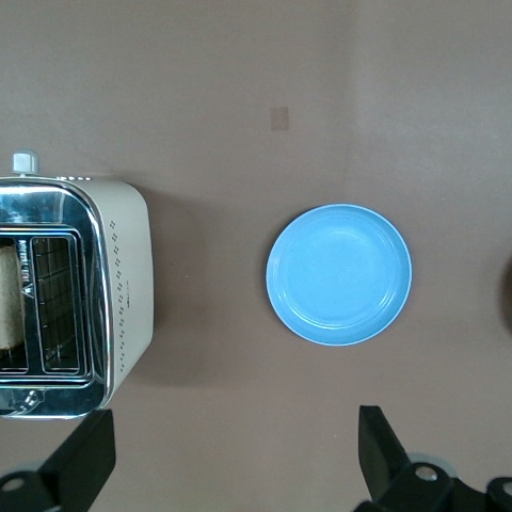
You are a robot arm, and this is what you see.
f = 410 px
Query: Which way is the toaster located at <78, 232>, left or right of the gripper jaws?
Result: left
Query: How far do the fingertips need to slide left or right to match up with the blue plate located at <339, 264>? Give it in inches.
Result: right: 4.4in
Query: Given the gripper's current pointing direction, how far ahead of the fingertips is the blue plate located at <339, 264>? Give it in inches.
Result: 16.4in
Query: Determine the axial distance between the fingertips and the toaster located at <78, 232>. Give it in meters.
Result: 0.233m
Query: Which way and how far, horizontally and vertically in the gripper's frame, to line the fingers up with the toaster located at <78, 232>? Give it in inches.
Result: left: 6.6in / up: 2.7in
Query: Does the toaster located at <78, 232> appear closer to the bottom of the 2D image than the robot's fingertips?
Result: no
